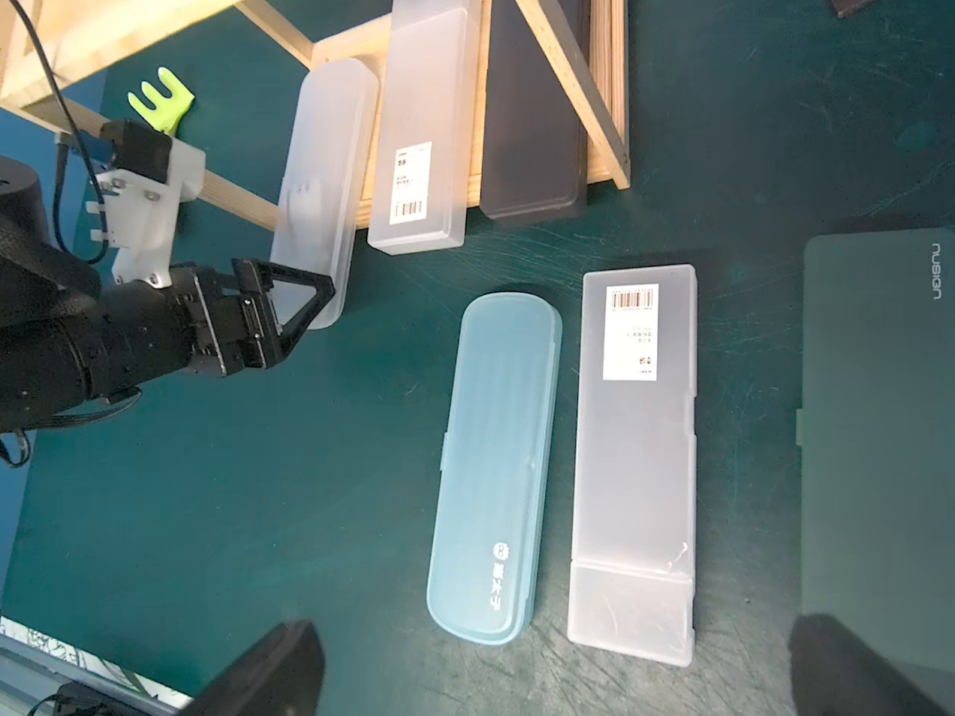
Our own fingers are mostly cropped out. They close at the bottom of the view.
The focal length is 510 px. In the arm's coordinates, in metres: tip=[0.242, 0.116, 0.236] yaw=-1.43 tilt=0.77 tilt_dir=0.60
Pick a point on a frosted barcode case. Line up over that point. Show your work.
Frosted barcode case: at (631, 564)
Spot straight below the gripper: (692, 548)
Error right in the picture ≈ -0.034 m
Error up in the picture ≈ -0.009 m
Picture right, in the arm's axes = (cos(yaw), sin(yaw)) = (cos(-1.43), sin(-1.43)) = (0.140, -0.990)
Picture up, in the arm's axes = (-sin(yaw), cos(yaw)) = (0.990, 0.140)
Move = error right * picture right + error up * picture up = -0.034 * (0.140, -0.990) + (-0.009) * (0.990, 0.140) = (-0.014, 0.032) m
Goal = tip + move = (0.242, 0.116) + (-0.014, 0.032) = (0.228, 0.148) m
Distance to move = sqrt((-0.014)^2 + 0.032^2) = 0.035 m
Already lined up (within 0.02 m)? 0.035 >= 0.02, so no
